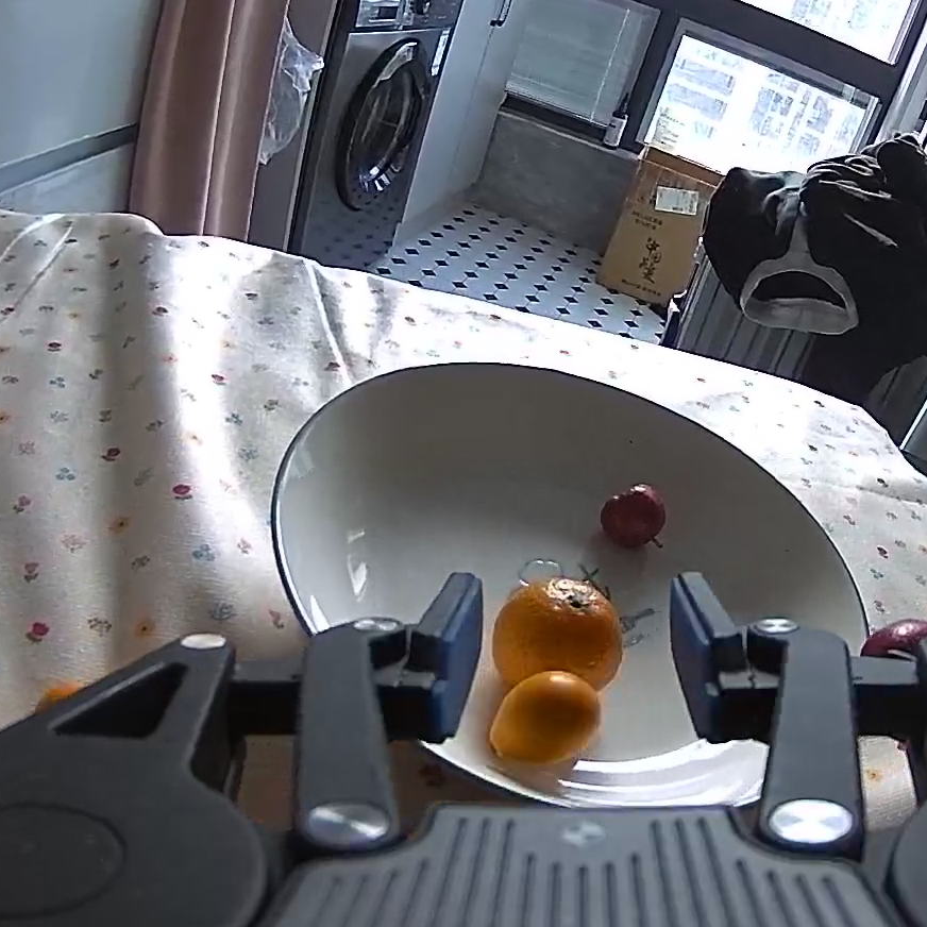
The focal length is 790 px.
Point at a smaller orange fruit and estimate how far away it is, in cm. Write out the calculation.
Location: (549, 718)
Opposite edges: (494, 717), (600, 717)
Apparent size = 600 - 494 = 106 px
Physical size ≈ 2.8 cm
Distance = focal length * physical size / apparent size = 790 * 2.8 / 106 = 20.9 cm
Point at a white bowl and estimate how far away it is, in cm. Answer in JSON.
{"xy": [425, 473], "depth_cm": 28.9}
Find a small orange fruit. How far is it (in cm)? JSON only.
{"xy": [561, 622], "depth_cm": 22.3}
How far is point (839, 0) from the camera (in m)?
2.291
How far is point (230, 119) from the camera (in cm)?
108.6
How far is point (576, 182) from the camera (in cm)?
266.2
